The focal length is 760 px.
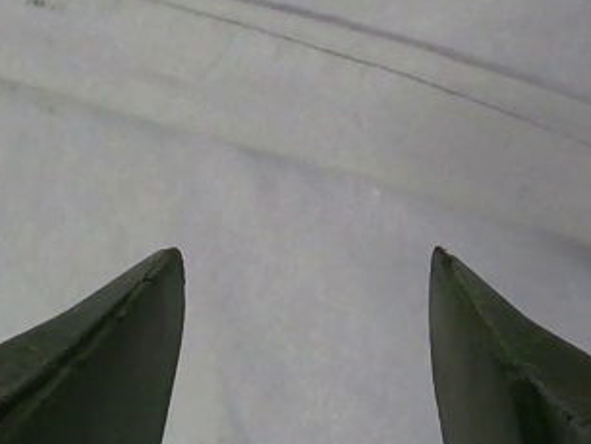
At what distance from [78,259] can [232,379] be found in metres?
0.068

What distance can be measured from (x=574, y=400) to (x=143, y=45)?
0.200 metres

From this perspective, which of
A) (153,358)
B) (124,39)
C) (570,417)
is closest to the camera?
(570,417)

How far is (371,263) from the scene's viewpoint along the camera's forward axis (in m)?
0.241

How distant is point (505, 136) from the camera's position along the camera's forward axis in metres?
0.222

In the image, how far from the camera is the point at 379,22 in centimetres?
22.5

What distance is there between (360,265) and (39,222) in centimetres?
11.4

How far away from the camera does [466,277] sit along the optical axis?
12.6cm

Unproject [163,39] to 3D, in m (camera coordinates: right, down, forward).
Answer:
(-0.043, -0.059, 0.244)

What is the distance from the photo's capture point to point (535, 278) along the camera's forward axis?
22.8 cm

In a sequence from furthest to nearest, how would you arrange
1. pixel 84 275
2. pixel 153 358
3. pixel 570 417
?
pixel 84 275, pixel 153 358, pixel 570 417

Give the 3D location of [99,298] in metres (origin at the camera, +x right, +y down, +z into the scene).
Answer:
(-0.030, 0.012, 0.119)

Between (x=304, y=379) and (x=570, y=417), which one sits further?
(x=304, y=379)

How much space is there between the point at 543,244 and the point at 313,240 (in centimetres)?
7.1

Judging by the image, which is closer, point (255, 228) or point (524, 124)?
point (524, 124)

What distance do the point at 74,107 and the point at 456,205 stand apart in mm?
131

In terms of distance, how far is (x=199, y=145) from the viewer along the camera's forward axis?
248 mm

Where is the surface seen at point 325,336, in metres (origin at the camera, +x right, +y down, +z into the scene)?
(0.010, 0.037, 0.250)

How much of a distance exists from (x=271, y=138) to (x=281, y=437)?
0.101 metres

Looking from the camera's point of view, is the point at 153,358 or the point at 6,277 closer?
the point at 153,358

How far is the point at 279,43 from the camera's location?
0.768 feet

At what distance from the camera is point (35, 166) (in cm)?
26.5

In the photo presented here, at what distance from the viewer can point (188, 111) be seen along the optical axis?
246 millimetres
